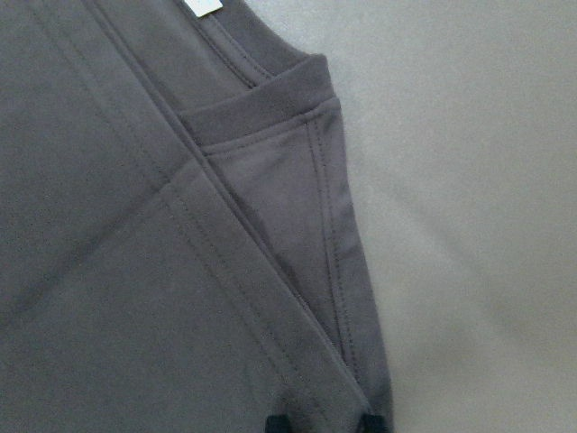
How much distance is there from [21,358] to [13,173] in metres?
0.074

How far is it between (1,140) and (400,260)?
0.560ft

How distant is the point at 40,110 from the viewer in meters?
0.174

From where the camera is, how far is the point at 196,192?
16.6 centimetres

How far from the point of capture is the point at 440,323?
0.157 metres

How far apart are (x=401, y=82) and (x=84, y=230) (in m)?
0.141

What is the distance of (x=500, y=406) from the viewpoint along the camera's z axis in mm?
152

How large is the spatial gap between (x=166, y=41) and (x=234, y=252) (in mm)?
94

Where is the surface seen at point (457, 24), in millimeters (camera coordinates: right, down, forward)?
(69, -78, 171)

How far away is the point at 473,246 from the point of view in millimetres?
160

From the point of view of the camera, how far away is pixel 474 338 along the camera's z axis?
155mm

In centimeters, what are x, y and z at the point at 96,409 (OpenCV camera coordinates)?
(-7.4, 7.5, 15.9)

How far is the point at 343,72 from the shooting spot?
171 mm

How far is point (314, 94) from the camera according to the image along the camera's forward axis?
0.167 m

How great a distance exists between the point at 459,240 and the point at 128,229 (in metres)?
0.130

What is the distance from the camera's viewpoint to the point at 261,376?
0.514 feet

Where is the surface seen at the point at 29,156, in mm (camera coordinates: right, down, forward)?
(-107, -24, 172)

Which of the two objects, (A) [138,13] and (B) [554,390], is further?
(A) [138,13]

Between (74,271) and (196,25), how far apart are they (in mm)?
112

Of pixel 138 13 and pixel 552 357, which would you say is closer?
pixel 552 357

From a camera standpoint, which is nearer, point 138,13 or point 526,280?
point 526,280
